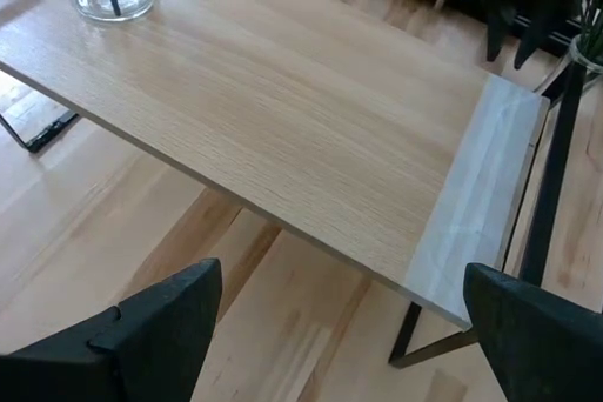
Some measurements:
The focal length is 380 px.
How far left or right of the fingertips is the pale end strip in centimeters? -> About 9.0cm right.
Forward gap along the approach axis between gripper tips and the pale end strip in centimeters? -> Still 12.7cm.
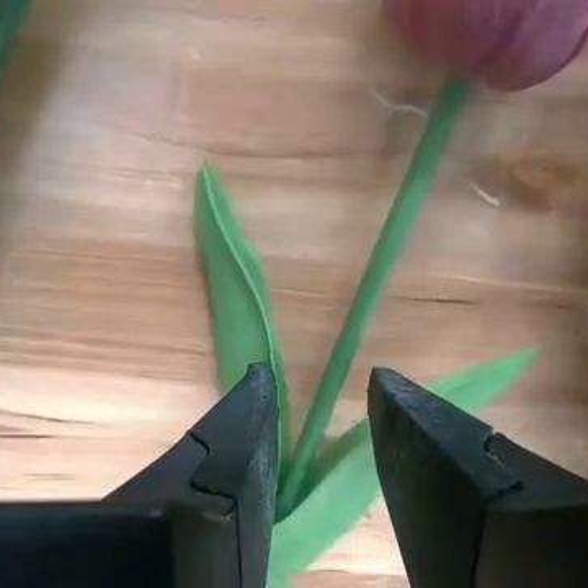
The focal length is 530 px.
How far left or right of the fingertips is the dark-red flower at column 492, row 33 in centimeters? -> About 2.3cm right.
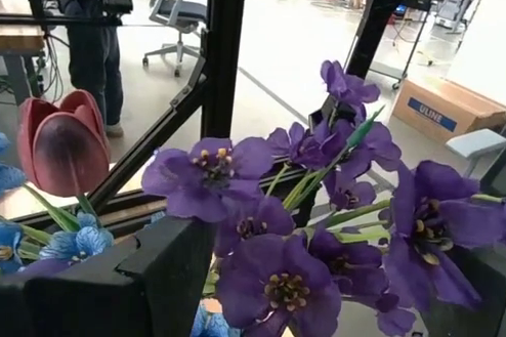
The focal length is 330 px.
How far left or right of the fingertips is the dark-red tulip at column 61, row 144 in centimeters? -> About 9.7cm left.
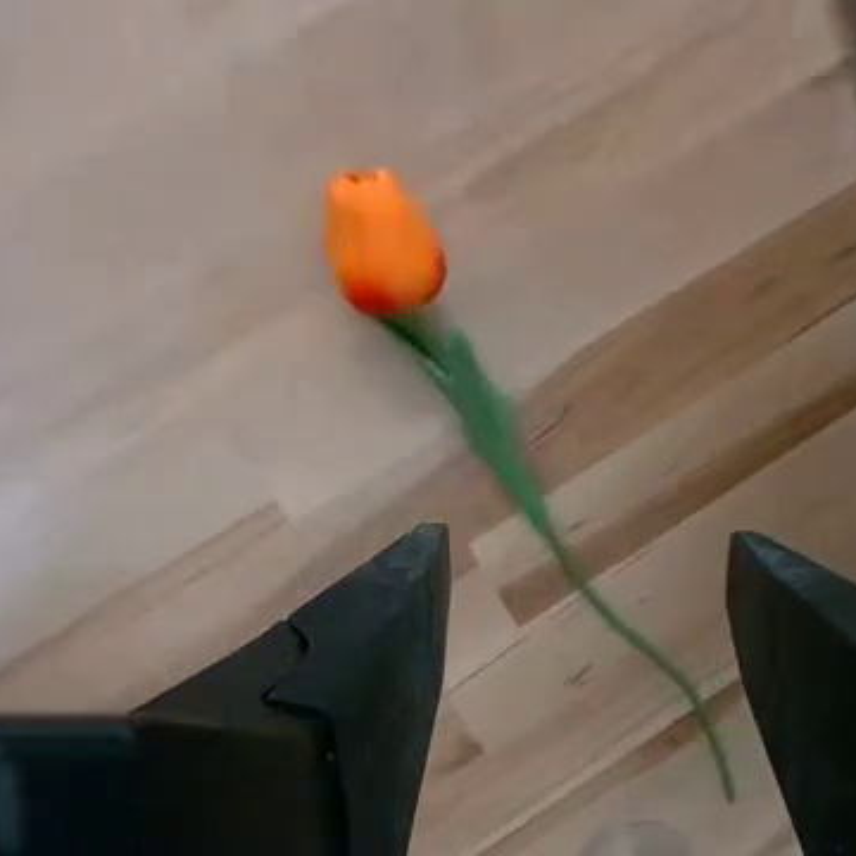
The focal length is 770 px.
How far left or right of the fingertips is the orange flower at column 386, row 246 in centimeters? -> About 5.3cm left.
